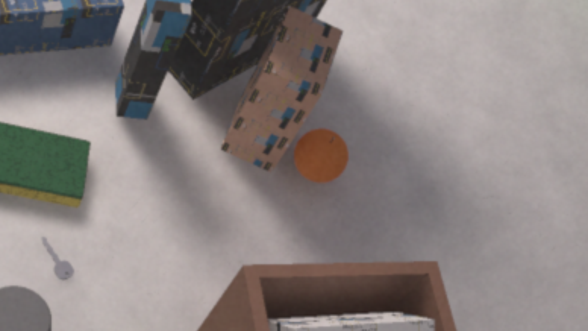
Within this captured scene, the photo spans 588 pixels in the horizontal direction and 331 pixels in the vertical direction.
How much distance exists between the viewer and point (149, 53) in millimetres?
1137

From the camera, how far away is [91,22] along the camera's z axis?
48.17 inches

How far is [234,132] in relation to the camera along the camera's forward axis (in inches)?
48.23

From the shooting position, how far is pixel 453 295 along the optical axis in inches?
49.80
